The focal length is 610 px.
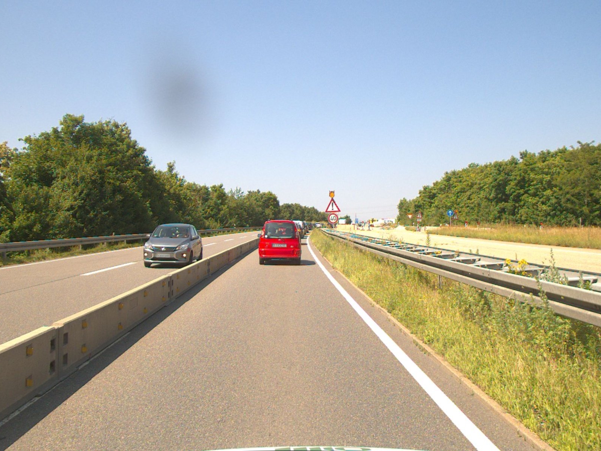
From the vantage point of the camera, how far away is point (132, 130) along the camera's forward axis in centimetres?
4863

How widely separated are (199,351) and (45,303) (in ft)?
18.4

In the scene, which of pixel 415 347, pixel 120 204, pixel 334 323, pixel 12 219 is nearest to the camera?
pixel 415 347

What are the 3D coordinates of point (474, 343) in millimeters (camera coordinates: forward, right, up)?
(6630, 1890, -1221)

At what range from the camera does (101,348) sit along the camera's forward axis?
23.4ft

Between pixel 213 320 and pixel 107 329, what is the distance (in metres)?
2.48

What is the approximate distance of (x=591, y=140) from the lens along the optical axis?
7163cm

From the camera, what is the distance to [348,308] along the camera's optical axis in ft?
37.1

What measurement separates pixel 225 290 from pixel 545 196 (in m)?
70.9

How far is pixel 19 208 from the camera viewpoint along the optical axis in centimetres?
3100

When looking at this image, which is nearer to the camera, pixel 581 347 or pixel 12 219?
pixel 581 347

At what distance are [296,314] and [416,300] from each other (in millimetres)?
2061

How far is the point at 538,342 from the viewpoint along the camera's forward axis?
619 cm

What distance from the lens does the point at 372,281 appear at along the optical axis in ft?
47.4

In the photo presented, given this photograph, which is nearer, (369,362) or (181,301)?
(369,362)

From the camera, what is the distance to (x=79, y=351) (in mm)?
6320

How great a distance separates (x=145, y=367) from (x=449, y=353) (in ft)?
11.2

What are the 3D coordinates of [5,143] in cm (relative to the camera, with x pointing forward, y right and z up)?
(3158, -1550, 409)

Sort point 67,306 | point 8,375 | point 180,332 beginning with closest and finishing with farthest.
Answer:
1. point 8,375
2. point 180,332
3. point 67,306

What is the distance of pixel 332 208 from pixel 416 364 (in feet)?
121

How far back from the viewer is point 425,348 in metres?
7.49

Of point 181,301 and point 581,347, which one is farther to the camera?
point 181,301

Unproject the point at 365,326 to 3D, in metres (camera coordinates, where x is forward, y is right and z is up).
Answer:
(9.20, 0.98, -1.46)
